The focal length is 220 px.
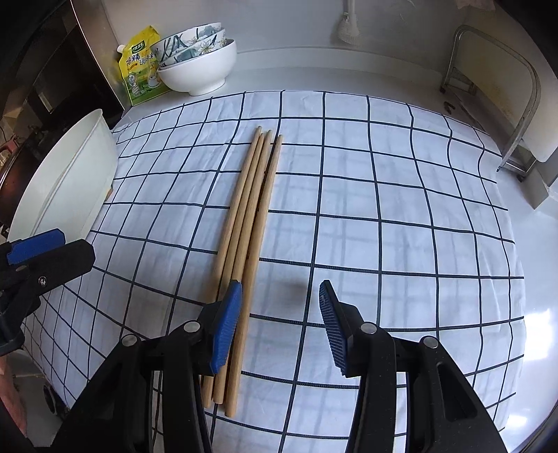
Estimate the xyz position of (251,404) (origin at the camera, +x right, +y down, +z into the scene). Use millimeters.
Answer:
(-18, 105, 105)

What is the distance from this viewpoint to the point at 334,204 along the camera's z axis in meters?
0.160

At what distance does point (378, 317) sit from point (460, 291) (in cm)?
7.4

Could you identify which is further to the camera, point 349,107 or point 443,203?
point 349,107

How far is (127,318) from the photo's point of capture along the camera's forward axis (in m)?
0.135

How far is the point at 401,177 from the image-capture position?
16.4cm

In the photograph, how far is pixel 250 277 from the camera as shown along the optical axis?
13.8cm

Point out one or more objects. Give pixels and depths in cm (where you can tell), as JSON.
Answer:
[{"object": "checked cloth", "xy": [384, 209], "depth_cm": 15.3}, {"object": "board", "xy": [495, 104]}]

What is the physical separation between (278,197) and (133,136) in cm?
27.4

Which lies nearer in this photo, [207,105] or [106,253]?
[106,253]

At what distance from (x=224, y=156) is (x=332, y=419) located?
23.5 centimetres

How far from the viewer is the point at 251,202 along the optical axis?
0.162 meters

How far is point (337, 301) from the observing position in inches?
3.82

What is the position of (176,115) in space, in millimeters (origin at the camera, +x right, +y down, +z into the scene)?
(-143, -169, 236)

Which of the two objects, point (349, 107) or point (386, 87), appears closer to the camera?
point (349, 107)

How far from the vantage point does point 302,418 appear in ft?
0.321

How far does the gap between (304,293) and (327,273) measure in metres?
0.020

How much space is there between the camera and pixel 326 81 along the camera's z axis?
0.865 ft
